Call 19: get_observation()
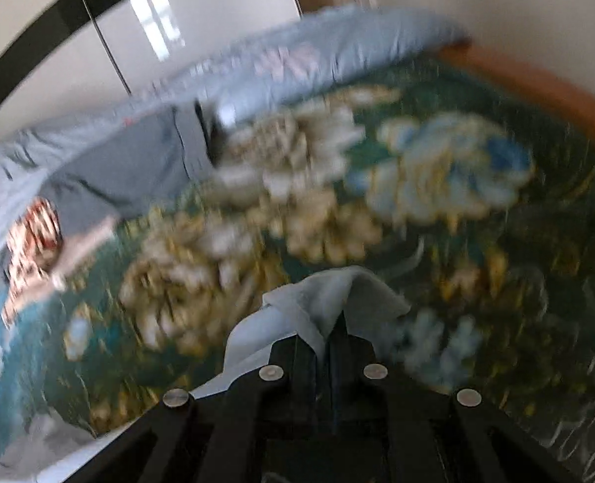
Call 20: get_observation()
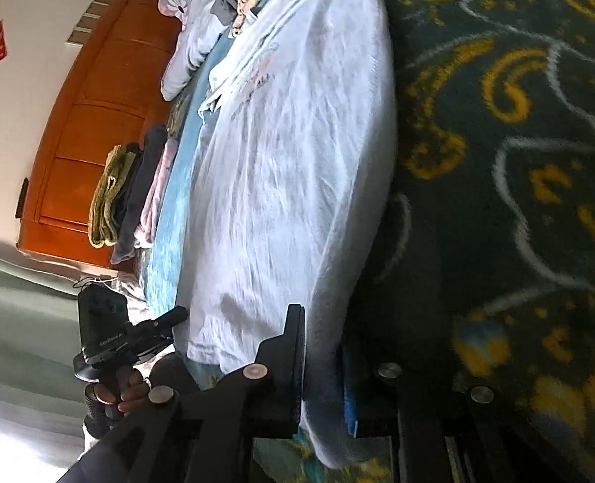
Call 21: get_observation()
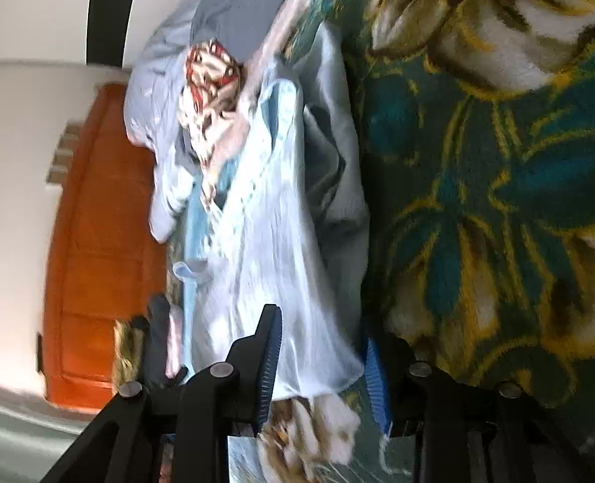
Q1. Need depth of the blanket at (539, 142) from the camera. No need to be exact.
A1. About 62 millimetres.

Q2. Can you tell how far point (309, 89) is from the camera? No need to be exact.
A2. About 167 millimetres.

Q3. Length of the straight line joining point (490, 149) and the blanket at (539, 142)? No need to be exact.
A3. About 18 millimetres.

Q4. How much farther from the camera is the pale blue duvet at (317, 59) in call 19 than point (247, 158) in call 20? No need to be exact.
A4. 251 millimetres.

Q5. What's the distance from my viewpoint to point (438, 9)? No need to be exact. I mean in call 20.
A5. About 92 millimetres.

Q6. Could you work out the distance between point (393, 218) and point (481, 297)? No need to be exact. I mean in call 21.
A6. About 50 millimetres.

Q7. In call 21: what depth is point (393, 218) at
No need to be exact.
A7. About 117 millimetres.

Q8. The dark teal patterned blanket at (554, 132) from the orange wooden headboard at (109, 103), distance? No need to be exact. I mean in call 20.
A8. About 1520 millimetres.

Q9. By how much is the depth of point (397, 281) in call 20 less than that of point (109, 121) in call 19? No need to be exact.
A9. 836 millimetres.

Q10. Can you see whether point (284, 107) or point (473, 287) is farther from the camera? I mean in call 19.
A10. Point (284, 107).

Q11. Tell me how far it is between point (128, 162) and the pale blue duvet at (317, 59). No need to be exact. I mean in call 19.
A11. About 382 millimetres.

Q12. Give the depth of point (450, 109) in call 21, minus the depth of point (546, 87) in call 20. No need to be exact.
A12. 36 millimetres.

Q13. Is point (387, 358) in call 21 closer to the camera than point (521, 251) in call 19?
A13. Yes.

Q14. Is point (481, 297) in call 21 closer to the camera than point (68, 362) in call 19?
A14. Yes.

